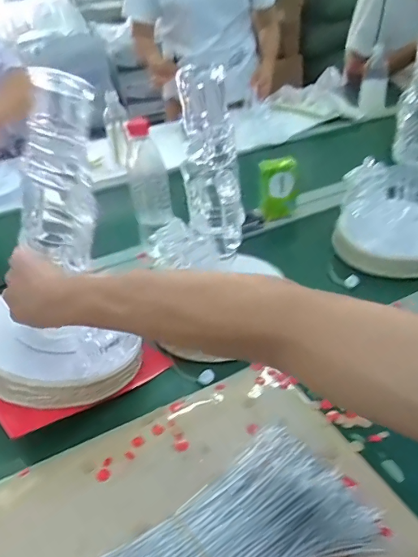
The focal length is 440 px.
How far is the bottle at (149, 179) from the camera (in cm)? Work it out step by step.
Opposite edges: (135, 117), (156, 231)
Real size ≈ 19.5 cm
Size in pixels = √((156 - 135)² + (231 - 117)²) = 116 px
Distance from the camera = focal length × real size / size in pixels = 440 × 19.5 / 116 = 74.0 cm
